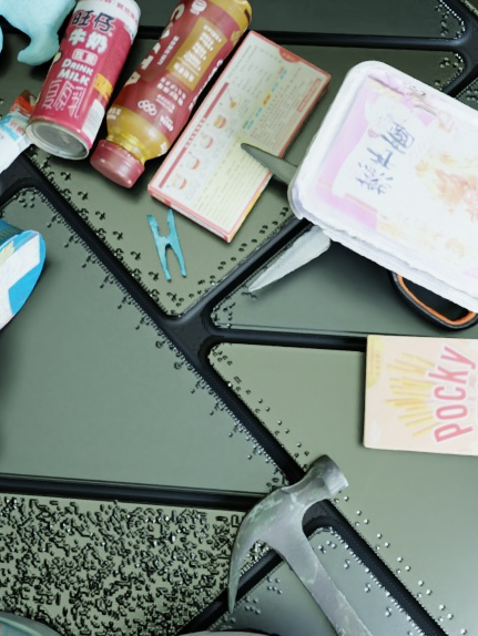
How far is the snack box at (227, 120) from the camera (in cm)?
81.3
